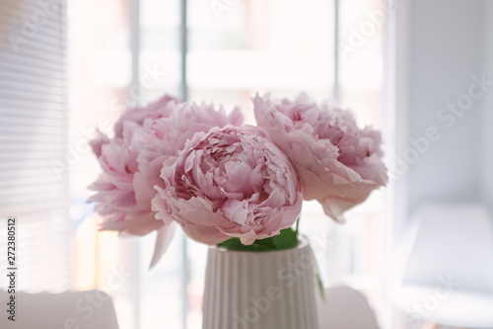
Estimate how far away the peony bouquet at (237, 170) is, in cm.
44.6
